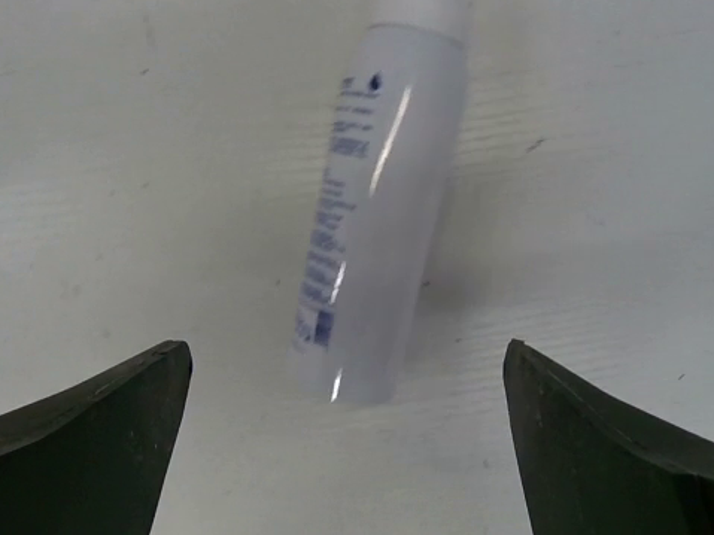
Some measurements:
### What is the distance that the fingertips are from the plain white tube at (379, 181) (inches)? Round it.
It measures 3 inches.

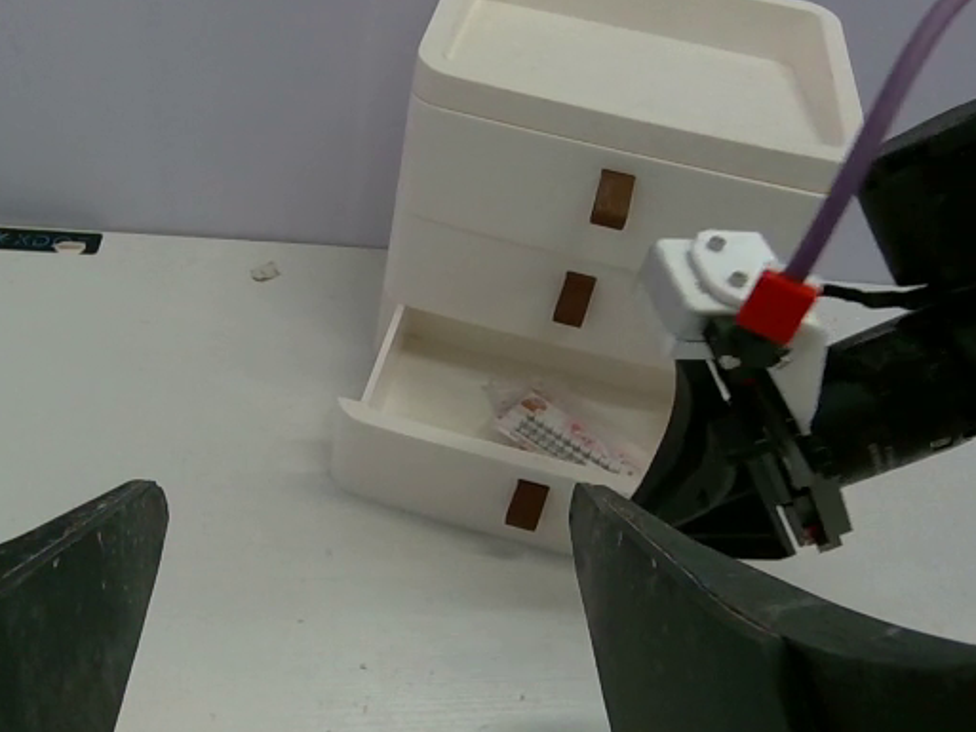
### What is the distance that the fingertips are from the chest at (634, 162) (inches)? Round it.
It measures 14 inches.

